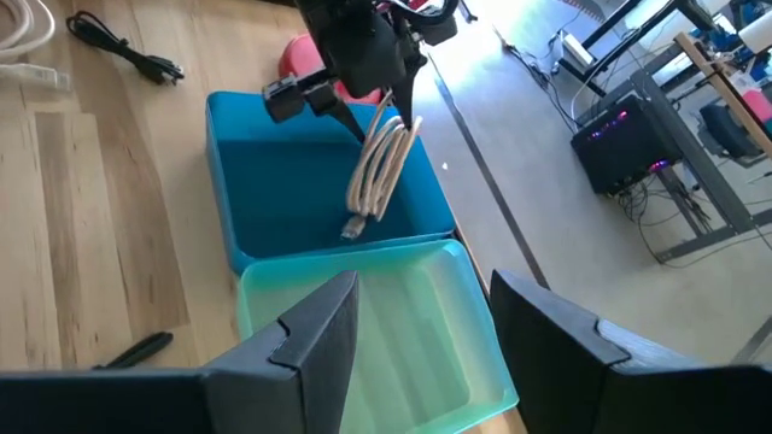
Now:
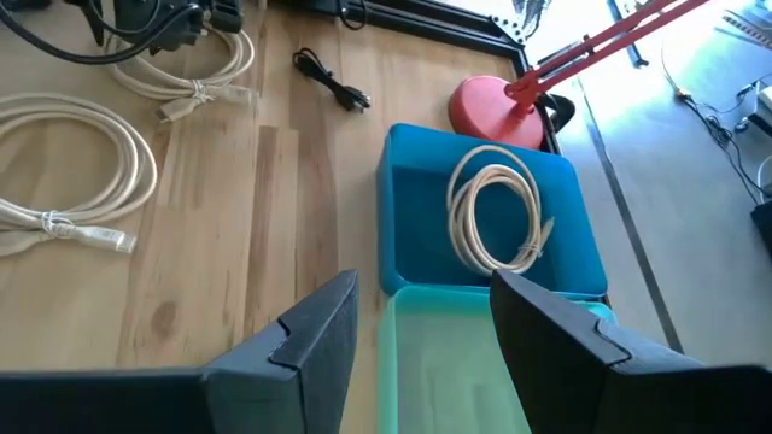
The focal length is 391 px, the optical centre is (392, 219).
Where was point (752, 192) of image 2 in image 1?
[569, 124]
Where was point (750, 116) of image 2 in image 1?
[560, 60]
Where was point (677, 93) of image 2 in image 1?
[504, 44]
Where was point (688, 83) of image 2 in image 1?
[512, 35]
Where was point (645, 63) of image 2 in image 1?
[475, 18]
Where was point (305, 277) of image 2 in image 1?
[136, 280]
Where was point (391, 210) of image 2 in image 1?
[222, 187]
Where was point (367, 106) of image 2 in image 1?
[180, 77]
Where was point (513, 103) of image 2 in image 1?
hidden
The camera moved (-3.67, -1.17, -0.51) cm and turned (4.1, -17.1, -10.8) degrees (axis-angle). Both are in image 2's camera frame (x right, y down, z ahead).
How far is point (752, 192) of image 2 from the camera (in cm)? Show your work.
Match in image 1: (569, 124)
Lens distortion: small
Corrected for the turn = (569, 124) rotated by (-4.1, 17.1, 10.8) degrees = (750, 190)
Shift in x = 750 - 752 = -2 px, too small to triangulate
Depth ≈ 251.4 cm
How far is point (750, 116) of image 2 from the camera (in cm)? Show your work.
Match in image 1: (560, 60)
Lens distortion: small
Corrected for the turn = (560, 60) rotated by (-4.1, 17.1, 10.8) degrees = (748, 114)
Shift in x = 748 - 750 = -2 px, too small to triangulate
Depth ≈ 284.5 cm
